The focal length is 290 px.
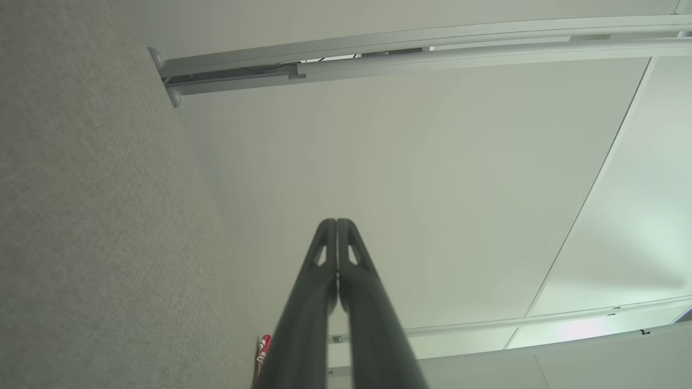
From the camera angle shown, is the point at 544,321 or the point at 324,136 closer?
the point at 324,136

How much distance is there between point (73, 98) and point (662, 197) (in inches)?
49.53

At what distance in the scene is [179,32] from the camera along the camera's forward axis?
519 millimetres

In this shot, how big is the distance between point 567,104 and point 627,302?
99.7 cm

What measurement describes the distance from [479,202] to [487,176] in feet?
0.263

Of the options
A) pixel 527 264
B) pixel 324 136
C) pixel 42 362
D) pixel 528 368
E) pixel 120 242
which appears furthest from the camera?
pixel 528 368

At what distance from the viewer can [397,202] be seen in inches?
31.08

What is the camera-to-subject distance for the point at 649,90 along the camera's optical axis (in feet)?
2.063

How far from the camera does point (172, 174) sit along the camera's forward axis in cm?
30.2

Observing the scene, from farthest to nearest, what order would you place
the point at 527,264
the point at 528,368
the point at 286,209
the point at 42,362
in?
1. the point at 528,368
2. the point at 527,264
3. the point at 286,209
4. the point at 42,362

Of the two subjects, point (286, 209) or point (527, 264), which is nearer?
point (286, 209)

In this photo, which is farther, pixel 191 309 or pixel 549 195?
pixel 549 195

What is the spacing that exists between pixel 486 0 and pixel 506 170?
39.5 cm

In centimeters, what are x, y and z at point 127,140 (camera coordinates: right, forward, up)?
(-18.1, 23.3, 4.5)

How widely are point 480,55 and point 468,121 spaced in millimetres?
139

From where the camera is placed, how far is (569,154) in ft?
2.388

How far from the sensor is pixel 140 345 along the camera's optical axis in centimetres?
21.1

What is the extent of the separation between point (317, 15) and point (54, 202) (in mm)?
507

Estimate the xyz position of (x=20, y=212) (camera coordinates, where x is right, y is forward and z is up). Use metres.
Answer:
(-0.168, 0.138, -0.009)

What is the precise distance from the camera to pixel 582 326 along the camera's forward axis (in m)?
1.150

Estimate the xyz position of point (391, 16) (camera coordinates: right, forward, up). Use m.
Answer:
(0.083, 0.539, 0.327)

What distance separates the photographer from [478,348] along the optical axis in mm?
1189

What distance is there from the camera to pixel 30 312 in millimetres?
135
